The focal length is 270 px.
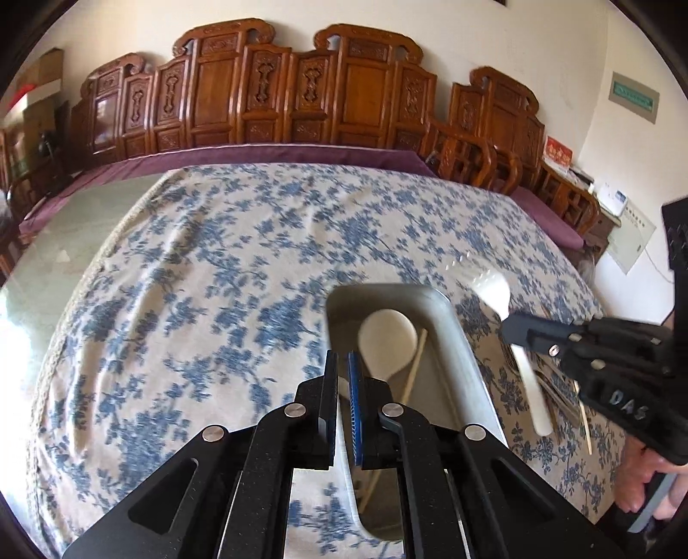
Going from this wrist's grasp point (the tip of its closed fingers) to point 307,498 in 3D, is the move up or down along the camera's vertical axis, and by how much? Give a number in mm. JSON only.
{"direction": "down", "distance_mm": 122}

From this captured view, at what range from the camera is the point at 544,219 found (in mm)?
885

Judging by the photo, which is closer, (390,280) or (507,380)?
(507,380)

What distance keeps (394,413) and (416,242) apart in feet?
1.185

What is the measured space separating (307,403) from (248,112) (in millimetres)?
1296

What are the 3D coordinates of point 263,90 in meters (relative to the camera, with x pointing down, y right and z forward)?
(-0.921, -0.365, 0.904)

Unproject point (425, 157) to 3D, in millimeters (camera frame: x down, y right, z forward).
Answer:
(-646, 390, 1107)

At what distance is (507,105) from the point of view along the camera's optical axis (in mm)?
991

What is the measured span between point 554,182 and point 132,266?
1.830 m

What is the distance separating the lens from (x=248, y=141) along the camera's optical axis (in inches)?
40.74

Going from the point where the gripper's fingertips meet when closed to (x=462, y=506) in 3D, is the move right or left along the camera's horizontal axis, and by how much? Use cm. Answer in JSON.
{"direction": "right", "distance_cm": 3.3}

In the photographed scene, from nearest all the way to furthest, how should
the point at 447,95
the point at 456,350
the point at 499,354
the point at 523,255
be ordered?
the point at 456,350
the point at 499,354
the point at 523,255
the point at 447,95

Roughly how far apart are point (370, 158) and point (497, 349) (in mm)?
945

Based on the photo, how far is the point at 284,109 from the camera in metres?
0.974

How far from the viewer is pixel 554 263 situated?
18.11 inches

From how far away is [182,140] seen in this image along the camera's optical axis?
3.139 feet

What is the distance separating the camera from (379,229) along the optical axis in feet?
1.357

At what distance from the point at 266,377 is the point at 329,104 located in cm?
120.9

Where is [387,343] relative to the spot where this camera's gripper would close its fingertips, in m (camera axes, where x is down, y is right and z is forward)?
(0.012, 0.040, 0.106)

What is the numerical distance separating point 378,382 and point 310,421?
0.031m

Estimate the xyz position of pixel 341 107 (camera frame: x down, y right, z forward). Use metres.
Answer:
(-0.850, -0.011, 1.002)

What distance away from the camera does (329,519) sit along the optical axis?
0.477ft

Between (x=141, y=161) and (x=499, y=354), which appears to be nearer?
(x=499, y=354)

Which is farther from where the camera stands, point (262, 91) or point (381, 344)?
point (262, 91)

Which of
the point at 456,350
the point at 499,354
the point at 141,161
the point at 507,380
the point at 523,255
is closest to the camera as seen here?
the point at 456,350

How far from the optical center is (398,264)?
14.08 inches

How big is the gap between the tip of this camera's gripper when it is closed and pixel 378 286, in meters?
0.128
